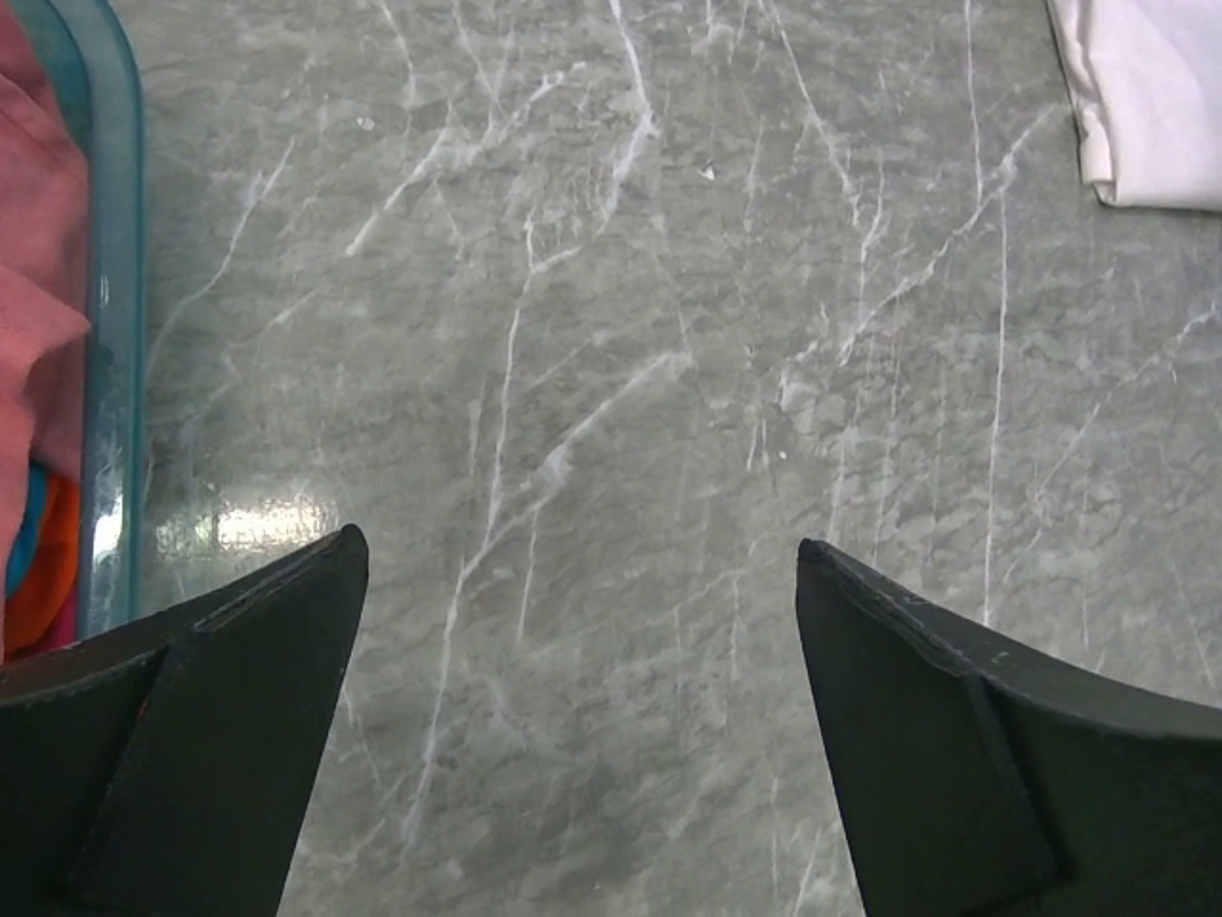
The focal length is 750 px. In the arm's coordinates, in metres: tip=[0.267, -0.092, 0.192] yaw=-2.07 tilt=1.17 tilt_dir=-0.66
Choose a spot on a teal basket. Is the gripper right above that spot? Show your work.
Teal basket: at (79, 37)
Where the gripper would land: (443, 607)
Gap right in the image ≈ -0.137 m
Gap up in the image ≈ 0.163 m
Image right, in the arm's axes = (cos(yaw), sin(yaw)) = (cos(-2.07), sin(-2.07)) = (-0.479, -0.878)
Image up, in the arm's axes = (-sin(yaw), cos(yaw)) = (0.878, -0.479)
Move = gap right × image right + gap up × image up = -0.137 × (-0.479, -0.878) + 0.163 × (0.878, -0.479) = (0.209, 0.042) m
Goal = tip + move = (0.267, -0.092) + (0.209, 0.042) = (0.476, -0.050) m
Distance to move = √(0.209² + 0.042²) = 0.213 m
Lined up (within 0.02 m)? 0.213 ≥ 0.02, so no
